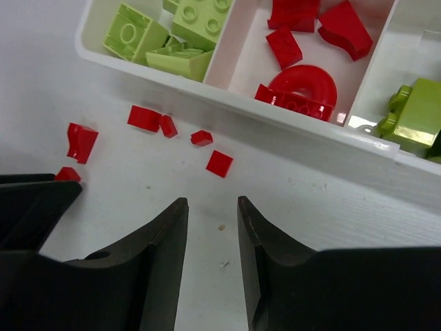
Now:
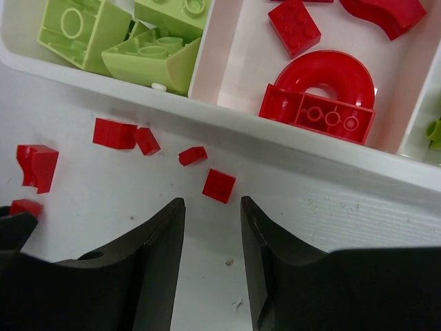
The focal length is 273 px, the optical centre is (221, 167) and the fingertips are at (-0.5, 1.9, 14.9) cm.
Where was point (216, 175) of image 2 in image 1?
[218, 156]
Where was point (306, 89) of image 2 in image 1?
[290, 91]
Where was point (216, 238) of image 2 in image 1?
[213, 206]
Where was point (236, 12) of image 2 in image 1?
[243, 35]
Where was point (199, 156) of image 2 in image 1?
[206, 138]
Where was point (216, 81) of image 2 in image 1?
[225, 82]
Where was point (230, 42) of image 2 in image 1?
[238, 56]
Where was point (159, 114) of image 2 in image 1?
[180, 105]
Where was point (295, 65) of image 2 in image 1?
[283, 74]
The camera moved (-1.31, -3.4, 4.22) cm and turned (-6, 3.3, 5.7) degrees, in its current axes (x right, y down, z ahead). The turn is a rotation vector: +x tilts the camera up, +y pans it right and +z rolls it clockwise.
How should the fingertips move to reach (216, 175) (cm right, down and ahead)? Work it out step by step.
Match in image 1: (218, 156)
Lens distortion: small
Without the rotation = (218, 156) rotated by (6, -3.3, -5.7) degrees = (200, 128)
Parallax in y = 128 - 175 = -47 px
Pixels from centre = 128 - 167 = -39 px
Depth = (focal length · move down - pixels from centre · move ahead) / parallax = (273 · (-3.4) - (-39) · 4.22) / (-47) = (-928.2 - (-164.58)) / (-47) = -763.62 / (-47) = 16.2 cm
Right of the camera = (x - centre x) · depth / focal length = (216 - 221) · 16.2 / 273 = -0.3 cm
Down from the camera = (y - centre y) · depth / focal length = (175 - 167) · 16.2 / 273 = 0.5 cm
From the fingertips = (right, down, depth) - fingertips = (-0.3, 0.5, 16.2) - (-0.5, 1.9, 14.9) = (0.2, -1.4, 1.3) cm
Between the fingers? no
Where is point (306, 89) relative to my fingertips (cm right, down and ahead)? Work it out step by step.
Match in image 1: (290, 91)
Lens distortion: small
Without the rotation = (290, 91) rotated by (6, -3.3, -5.7) degrees = (266, 54)
Parallax in x = 266 - 306 = -40 px
Pixels from centre = 266 - 221 = 45 px
Depth = (focal length · move right - pixels from centre · move ahead) / parallax = (273 · (-1.31) - 45 · 4.22) / (-40) = (-357.63 - 189.9) / (-40) = -547.53 / (-40) = 13.7 cm
Right of the camera = (x - centre x) · depth / focal length = (306 - 221) · 13.7 / 273 = 4.3 cm
Down from the camera = (y - centre y) · depth / focal length = (89 - 167) · 13.7 / 273 = -3.9 cm
From the fingertips = (right, down, depth) - fingertips = (4.3, -3.9, 13.7) - (-0.5, 1.9, 14.9) = (4.8, -5.8, -1.2) cm
Between the fingers? no
